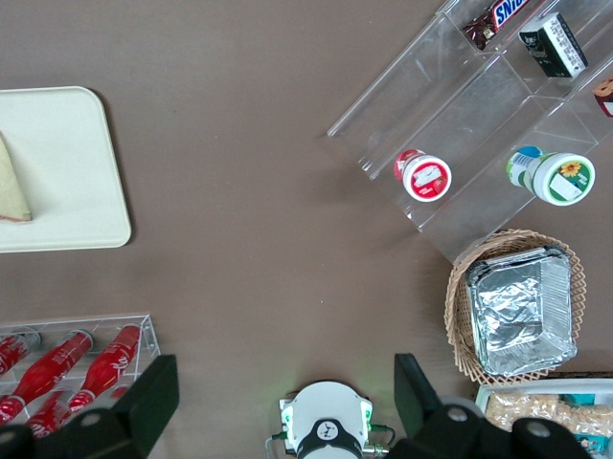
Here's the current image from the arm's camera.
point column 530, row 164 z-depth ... 41 cm
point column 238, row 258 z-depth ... 67 cm
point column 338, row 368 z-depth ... 75 cm
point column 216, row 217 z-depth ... 64 cm
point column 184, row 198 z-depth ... 63 cm
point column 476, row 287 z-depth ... 60 cm
